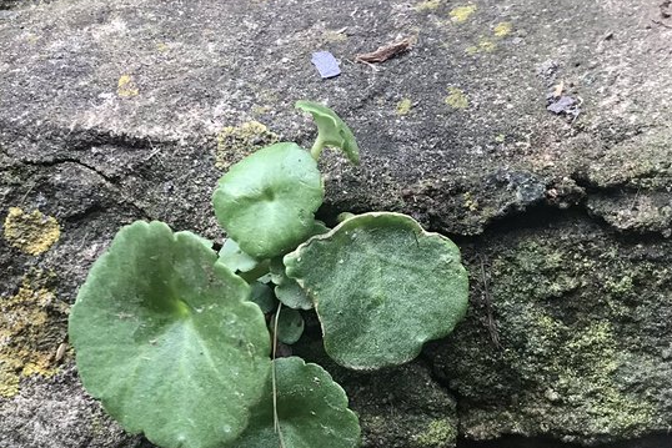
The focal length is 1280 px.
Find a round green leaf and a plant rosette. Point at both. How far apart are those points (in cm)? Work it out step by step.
Round green leaf: pixel (170, 337), depth ≈ 26.5 cm
Plant rosette: pixel (249, 321), depth ≈ 26.1 cm
Offset across the image ≈ 1.7 cm
Depth offset = 26.5 − 26.1 = 0.4 cm
Straight-line distance = √(offset across the image² + depth offset²) = √(1.7² + 0.4²) = 1.7 cm
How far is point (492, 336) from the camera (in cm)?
29.1
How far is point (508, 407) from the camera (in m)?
0.294
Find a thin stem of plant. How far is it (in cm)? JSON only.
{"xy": [275, 414], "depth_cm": 27.5}
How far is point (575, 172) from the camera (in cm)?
28.6
